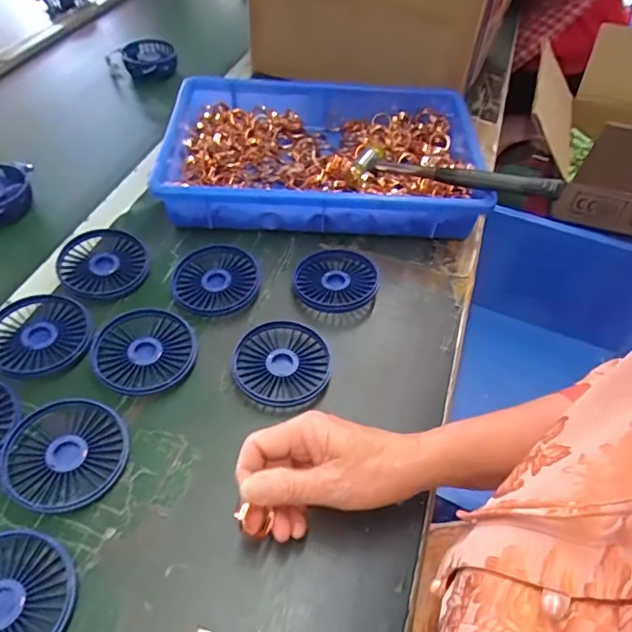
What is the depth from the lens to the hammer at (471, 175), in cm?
56.0
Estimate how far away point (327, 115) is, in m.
0.586
